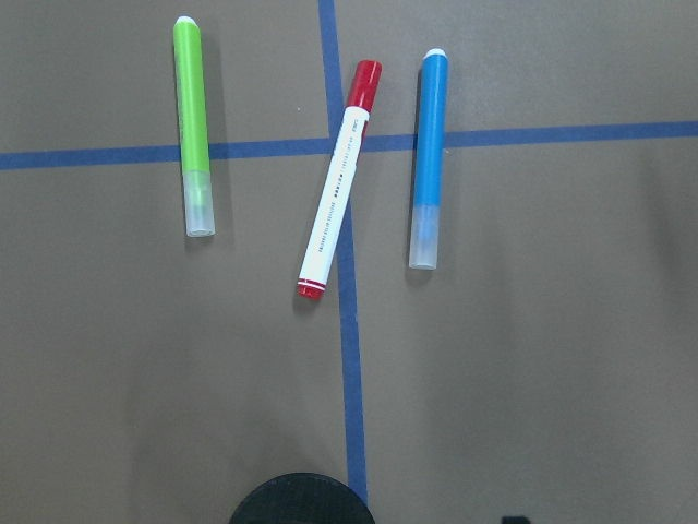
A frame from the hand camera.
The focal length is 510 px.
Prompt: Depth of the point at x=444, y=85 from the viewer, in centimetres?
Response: About 29.9 cm.

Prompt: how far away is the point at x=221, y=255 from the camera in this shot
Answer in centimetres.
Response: The point at x=221, y=255 sits about 28.8 cm away.

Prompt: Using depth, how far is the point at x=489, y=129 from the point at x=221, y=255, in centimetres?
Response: It's about 17.6 cm.

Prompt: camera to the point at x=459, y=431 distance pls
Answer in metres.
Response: Close to 0.273 m.

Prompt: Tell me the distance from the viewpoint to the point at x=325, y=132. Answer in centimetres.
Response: The point at x=325, y=132 sits about 30.4 cm away.

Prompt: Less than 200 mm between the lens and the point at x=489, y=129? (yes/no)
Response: No.

